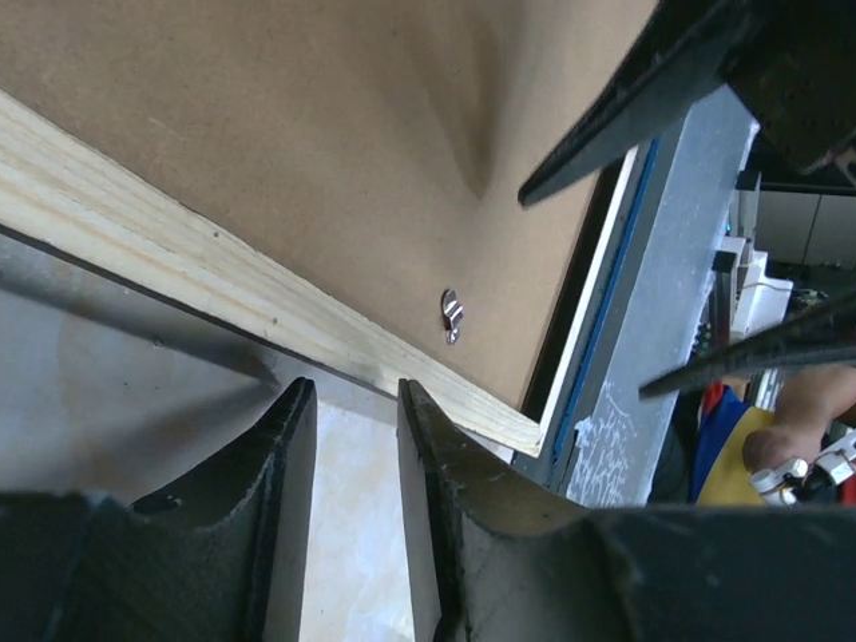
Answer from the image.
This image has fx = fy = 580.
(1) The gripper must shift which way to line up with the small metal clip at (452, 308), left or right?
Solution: Right
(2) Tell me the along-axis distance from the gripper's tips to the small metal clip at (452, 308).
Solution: Approx. 4.9 cm
